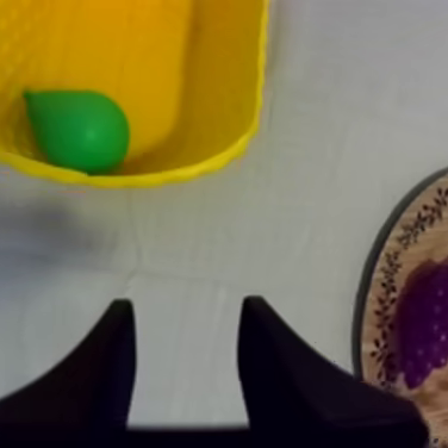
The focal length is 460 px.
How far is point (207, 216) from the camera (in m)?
0.386
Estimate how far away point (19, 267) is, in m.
0.368
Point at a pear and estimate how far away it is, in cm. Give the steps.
Position in the image: (80, 130)
Edges: (33, 132), (128, 132)
Span in pixels = 128 - 33 = 95 px
Physical span ≈ 7.4 cm
Distance = focal length × physical span / span in pixels = 460 × 7.4 / 95 = 35.8 cm
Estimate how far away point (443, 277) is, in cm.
36.4
